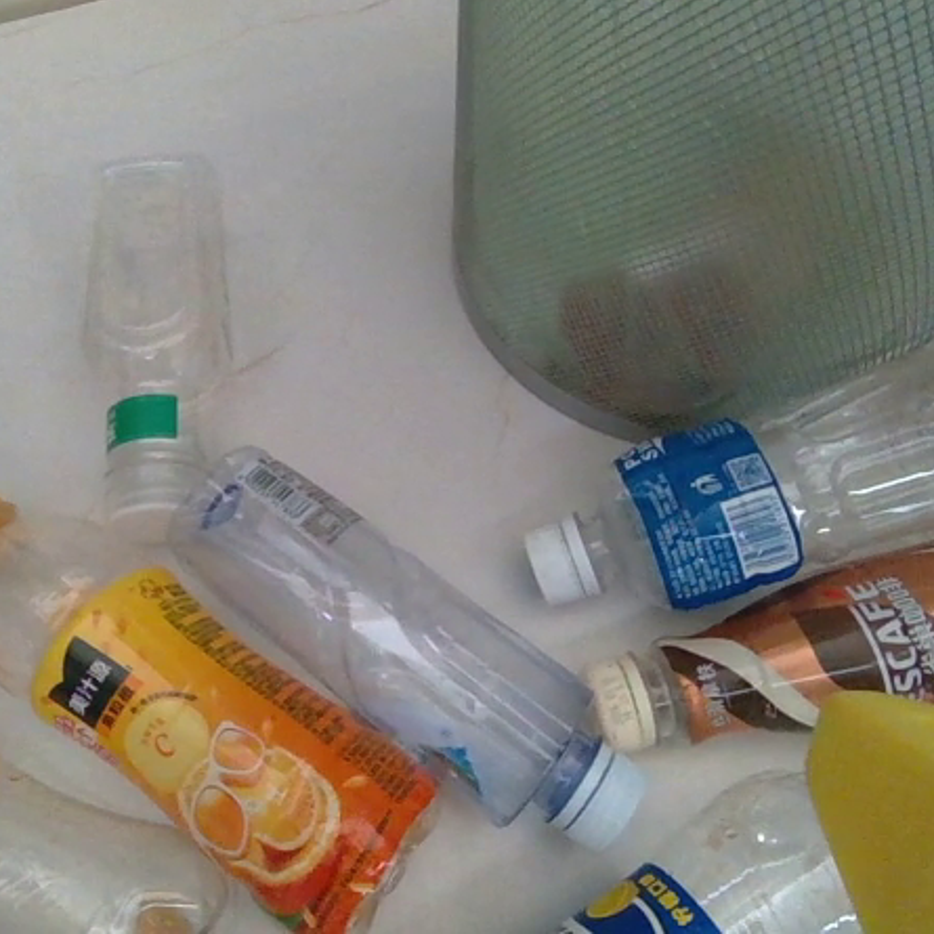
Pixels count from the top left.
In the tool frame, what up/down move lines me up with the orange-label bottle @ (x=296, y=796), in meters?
0.126 meters down
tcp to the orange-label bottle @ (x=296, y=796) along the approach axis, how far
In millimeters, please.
98 millimeters
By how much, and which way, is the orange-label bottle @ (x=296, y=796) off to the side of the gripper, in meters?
0.028 meters to the left
